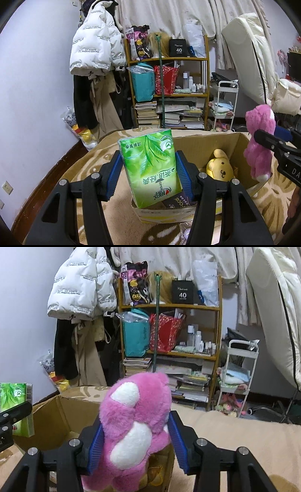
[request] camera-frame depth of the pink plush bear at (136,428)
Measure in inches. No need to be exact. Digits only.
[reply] 4
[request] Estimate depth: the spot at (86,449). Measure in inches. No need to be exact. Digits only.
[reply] 3
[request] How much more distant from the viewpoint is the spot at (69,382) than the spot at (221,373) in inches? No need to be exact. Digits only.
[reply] 7
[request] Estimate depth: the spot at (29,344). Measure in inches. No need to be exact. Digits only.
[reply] 34
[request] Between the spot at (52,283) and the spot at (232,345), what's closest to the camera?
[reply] spot at (232,345)
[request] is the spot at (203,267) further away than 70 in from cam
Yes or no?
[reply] no
